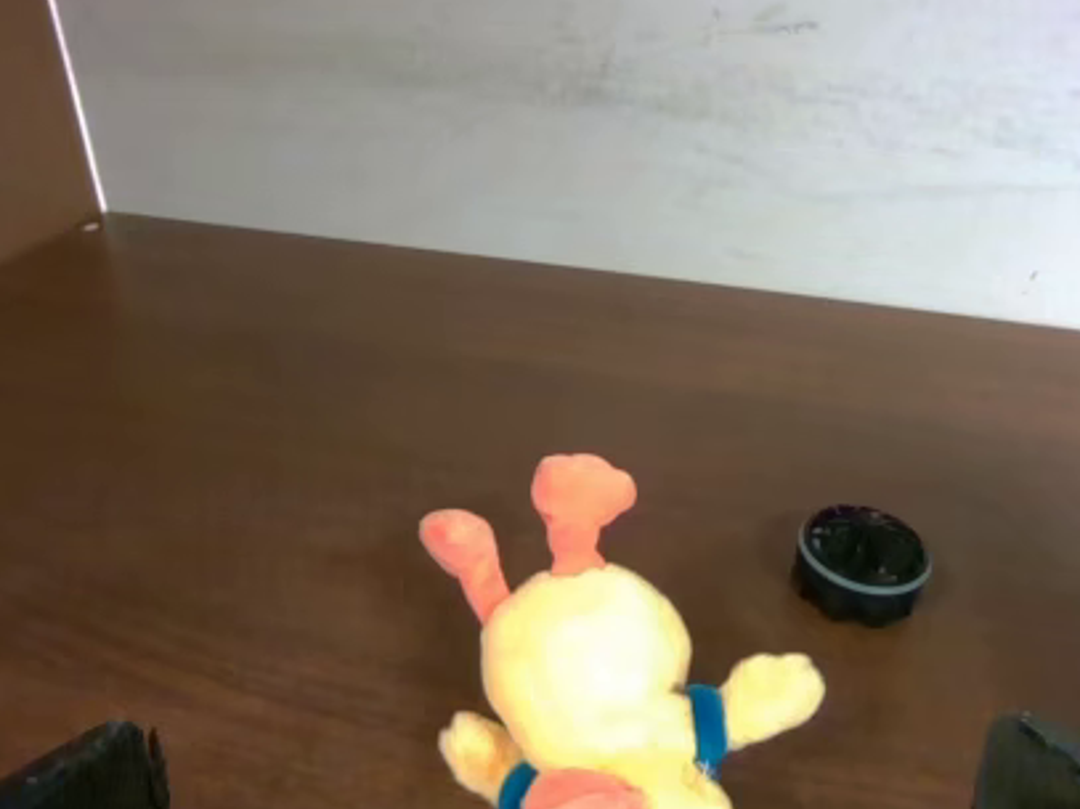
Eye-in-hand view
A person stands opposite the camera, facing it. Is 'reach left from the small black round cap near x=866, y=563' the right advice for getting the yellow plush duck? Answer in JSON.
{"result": "no"}
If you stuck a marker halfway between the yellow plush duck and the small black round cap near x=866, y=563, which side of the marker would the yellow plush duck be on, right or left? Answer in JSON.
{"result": "left"}
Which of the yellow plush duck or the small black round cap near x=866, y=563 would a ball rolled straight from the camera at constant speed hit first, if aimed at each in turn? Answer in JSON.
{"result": "the yellow plush duck"}
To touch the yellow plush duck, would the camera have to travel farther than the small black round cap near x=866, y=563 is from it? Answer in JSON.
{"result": "no"}
